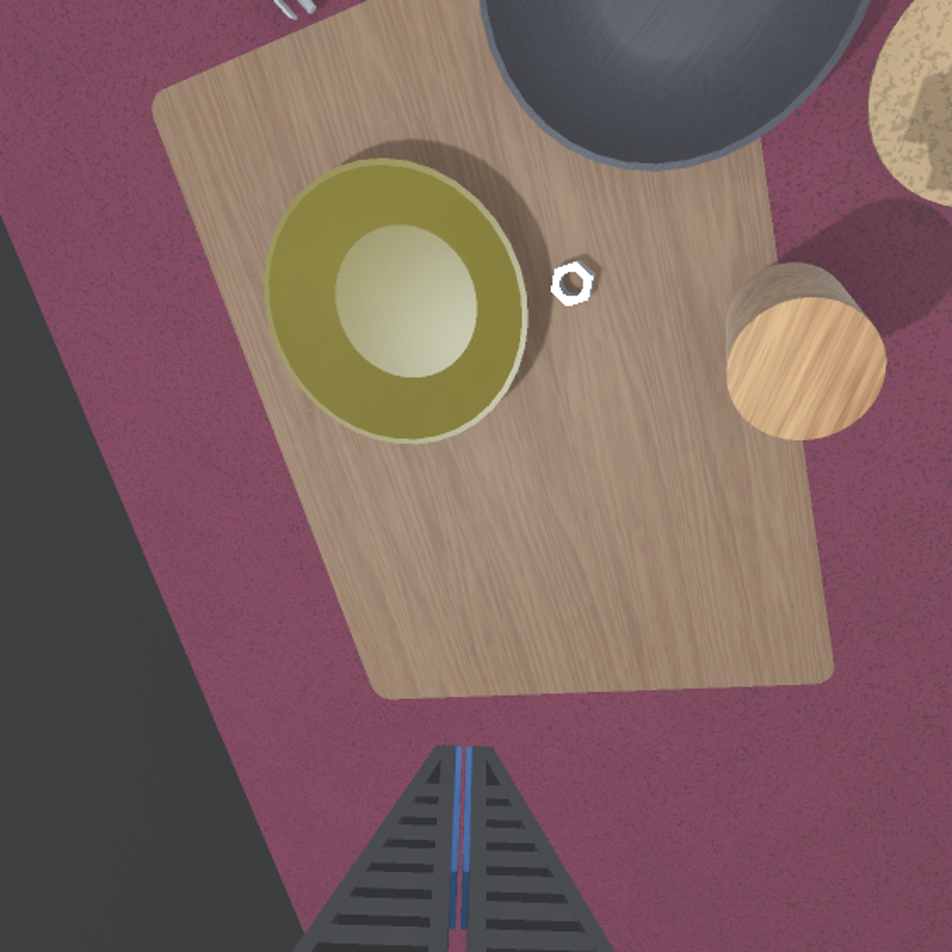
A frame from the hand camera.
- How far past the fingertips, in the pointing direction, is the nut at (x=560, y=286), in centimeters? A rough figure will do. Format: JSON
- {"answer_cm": 28}
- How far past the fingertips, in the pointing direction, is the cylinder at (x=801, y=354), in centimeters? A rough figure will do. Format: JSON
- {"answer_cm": 18}
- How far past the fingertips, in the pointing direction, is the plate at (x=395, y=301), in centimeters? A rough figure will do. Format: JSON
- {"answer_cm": 31}
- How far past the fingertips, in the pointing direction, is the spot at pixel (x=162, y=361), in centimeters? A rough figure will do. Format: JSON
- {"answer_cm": 36}
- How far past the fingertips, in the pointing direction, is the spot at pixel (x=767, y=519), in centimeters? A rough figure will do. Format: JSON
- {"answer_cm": 25}
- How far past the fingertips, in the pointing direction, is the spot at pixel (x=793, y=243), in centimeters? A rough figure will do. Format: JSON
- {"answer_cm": 27}
